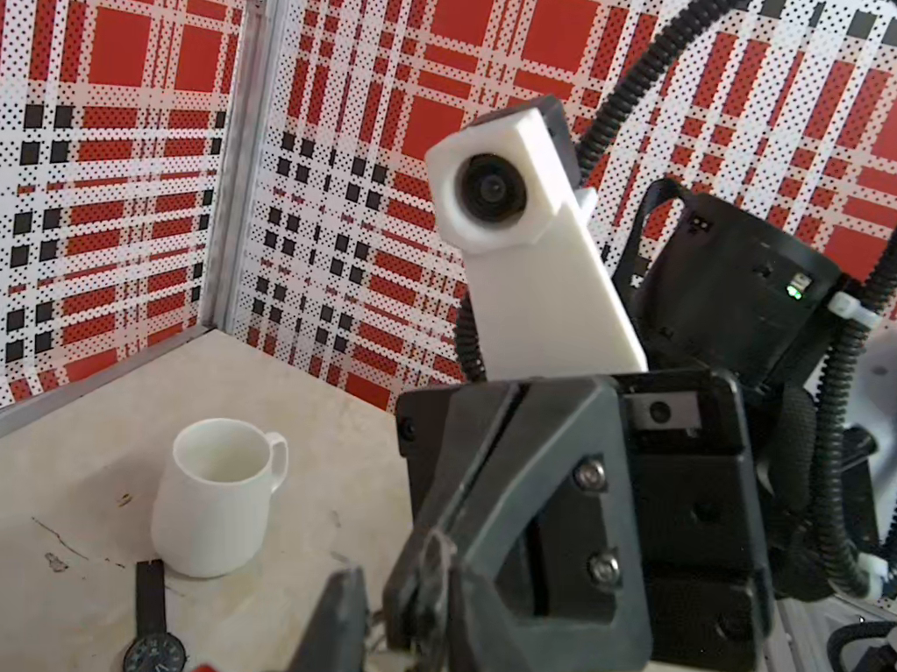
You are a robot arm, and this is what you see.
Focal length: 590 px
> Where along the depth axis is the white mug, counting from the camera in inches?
It's about 17.9 inches away.
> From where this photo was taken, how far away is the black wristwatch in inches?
Maybe 15.9 inches.
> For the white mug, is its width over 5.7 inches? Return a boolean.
False
